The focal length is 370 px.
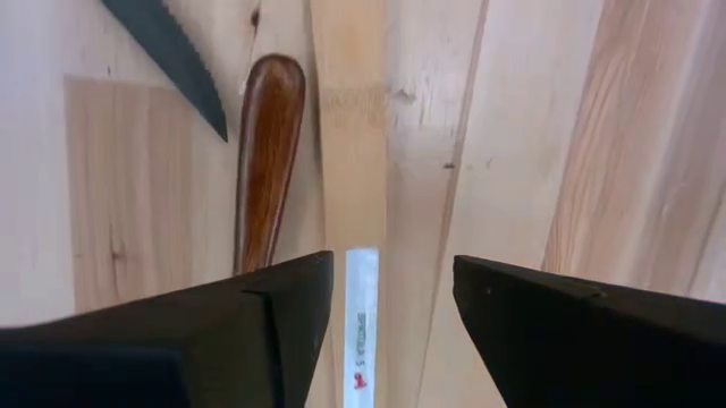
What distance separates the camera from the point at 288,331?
0.067 m

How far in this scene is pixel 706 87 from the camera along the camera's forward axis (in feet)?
0.466

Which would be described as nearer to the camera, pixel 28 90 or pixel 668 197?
pixel 28 90

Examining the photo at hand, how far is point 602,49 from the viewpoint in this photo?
0.133 metres

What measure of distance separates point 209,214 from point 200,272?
2.2cm

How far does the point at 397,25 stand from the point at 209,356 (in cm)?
11.5

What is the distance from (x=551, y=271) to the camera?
0.492 ft

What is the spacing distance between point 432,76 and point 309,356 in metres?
0.097

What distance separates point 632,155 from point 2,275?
231 millimetres

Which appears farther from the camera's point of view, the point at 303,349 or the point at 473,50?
the point at 473,50

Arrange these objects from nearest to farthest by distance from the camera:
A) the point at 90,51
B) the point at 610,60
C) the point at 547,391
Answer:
the point at 547,391 → the point at 90,51 → the point at 610,60

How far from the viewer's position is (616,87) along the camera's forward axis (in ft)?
0.449

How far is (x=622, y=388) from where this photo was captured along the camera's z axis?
53mm

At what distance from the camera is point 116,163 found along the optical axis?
0.118 metres

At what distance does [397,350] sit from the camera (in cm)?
14.8

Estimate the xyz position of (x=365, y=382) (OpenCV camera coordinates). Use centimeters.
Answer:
(0.1, 6.9, 14.2)

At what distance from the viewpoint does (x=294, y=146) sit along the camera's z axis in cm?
11.9

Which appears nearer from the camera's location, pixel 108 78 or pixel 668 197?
pixel 108 78

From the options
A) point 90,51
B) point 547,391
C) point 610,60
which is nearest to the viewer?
point 547,391

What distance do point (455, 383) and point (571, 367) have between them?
105mm

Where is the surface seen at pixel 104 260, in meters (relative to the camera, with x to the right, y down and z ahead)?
(-0.088, 0.019, 0.124)

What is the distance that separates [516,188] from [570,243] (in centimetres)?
3.4

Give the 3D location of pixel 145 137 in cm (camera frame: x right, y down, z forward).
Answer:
(-7.0, -2.2, 11.8)
